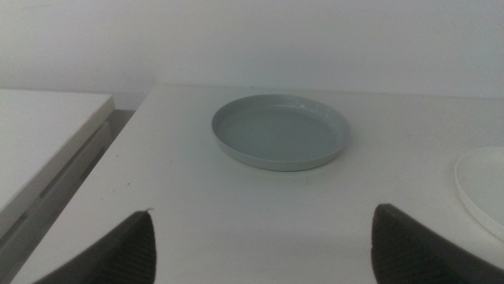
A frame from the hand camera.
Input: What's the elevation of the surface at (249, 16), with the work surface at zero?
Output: 12 centimeters.
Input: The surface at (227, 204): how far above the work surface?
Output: 0 centimeters.
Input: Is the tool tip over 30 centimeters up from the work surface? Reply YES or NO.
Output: NO.
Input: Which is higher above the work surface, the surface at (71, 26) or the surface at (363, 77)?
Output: The surface at (71, 26).
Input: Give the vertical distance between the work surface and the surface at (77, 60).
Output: 3 centimeters.
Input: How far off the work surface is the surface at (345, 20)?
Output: 12 centimeters.
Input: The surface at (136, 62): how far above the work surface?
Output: 3 centimeters.
